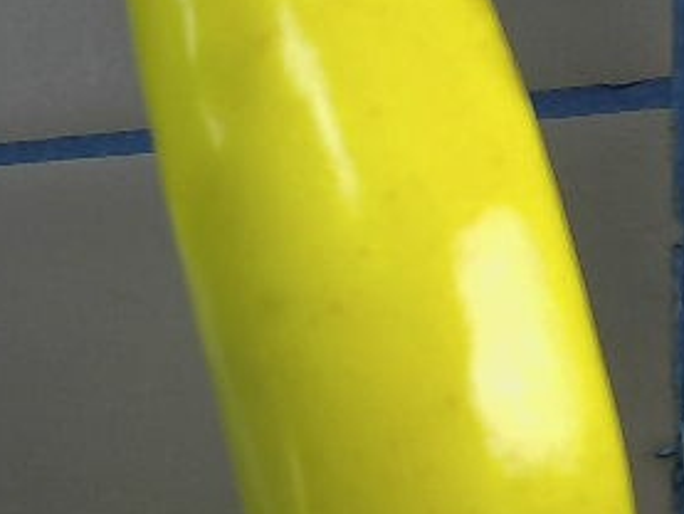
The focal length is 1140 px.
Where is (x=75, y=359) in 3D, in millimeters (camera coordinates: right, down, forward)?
(-106, 41, 451)

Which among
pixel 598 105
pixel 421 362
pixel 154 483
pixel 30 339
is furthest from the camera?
pixel 30 339

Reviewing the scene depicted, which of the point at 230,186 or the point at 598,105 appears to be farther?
the point at 598,105

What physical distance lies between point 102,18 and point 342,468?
1.314 ft

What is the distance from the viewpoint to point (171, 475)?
1.380 ft

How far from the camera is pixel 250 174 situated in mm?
112

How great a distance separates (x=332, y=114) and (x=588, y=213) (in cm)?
26.8

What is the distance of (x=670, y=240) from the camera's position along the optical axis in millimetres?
352

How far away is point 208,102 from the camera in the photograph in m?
0.115

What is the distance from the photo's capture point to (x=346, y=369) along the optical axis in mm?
108

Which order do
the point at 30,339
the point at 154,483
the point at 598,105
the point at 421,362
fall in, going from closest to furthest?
the point at 421,362
the point at 598,105
the point at 154,483
the point at 30,339

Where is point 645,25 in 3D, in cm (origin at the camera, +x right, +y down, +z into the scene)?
(9.8, -7.4, 36.9)

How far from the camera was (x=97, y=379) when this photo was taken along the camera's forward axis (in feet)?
1.457

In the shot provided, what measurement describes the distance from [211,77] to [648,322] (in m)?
0.262

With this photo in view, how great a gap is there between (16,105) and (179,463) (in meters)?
0.178

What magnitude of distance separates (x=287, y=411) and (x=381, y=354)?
0.45 inches

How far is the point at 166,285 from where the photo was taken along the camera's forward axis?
0.437 meters

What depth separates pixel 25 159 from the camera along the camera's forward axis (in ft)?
1.582

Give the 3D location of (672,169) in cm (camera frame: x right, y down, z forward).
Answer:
(10.3, -2.7, 35.6)

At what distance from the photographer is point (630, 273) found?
35.6 cm

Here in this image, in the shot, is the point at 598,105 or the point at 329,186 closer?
the point at 329,186

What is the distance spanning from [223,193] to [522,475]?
0.040m
